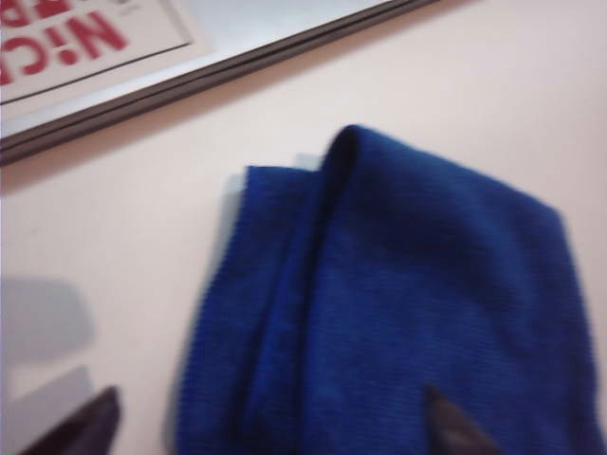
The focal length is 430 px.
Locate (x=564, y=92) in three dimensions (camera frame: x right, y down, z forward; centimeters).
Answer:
(16.3, -8.8, 27.8)

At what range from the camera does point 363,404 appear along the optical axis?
6.28 inches

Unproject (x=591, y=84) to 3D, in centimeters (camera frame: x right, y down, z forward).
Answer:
(18.8, -9.7, 29.0)

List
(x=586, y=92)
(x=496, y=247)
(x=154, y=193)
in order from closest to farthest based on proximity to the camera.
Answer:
(x=154, y=193) → (x=496, y=247) → (x=586, y=92)

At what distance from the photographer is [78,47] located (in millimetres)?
156

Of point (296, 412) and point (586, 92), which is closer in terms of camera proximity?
point (296, 412)

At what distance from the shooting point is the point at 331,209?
173 mm

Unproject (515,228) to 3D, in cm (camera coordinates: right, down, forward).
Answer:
(9.6, 0.0, 20.3)

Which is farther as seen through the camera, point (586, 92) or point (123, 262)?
point (586, 92)

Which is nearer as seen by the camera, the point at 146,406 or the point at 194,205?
the point at 146,406

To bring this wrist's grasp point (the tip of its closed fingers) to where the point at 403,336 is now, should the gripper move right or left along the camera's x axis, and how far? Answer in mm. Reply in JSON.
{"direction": "right", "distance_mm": 47}

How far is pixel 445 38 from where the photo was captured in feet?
0.83

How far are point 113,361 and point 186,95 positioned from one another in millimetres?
110

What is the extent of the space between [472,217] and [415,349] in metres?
0.06

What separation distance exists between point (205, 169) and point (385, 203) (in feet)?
0.25

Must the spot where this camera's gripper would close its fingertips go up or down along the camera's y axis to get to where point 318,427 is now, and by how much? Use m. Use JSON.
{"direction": "down", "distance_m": 0.031}

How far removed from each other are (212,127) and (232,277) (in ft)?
0.22

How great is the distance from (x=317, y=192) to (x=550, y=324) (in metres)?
0.13

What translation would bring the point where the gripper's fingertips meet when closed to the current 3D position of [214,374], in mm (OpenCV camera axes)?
(-25, 13, 57)

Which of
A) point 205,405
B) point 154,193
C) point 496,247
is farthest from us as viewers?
point 496,247

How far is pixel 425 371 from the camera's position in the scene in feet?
0.57

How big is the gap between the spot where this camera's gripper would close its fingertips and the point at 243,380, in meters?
0.06

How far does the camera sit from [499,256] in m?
0.20

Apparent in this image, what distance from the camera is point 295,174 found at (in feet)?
0.57

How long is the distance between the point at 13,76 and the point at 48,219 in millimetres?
50

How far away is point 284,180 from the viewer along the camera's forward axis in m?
0.17

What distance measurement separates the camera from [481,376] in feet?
0.60
